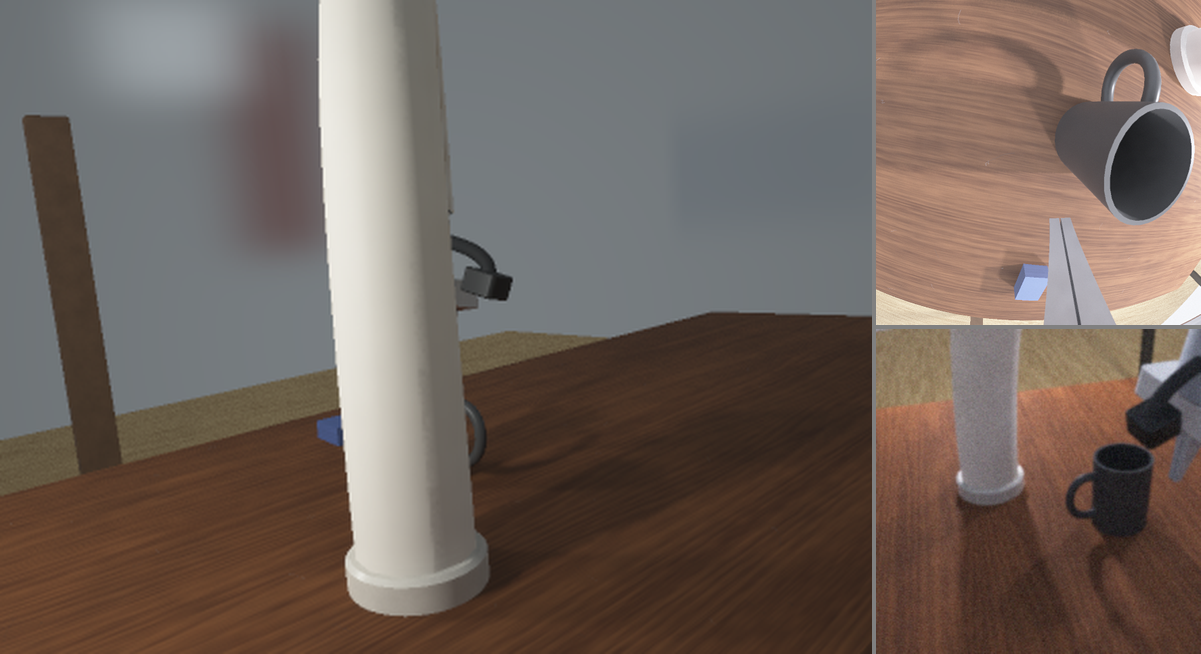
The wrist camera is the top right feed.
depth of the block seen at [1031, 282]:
7 inches
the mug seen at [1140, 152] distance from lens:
5 inches
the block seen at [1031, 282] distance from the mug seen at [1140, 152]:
7 inches
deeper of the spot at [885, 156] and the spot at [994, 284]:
the spot at [994, 284]
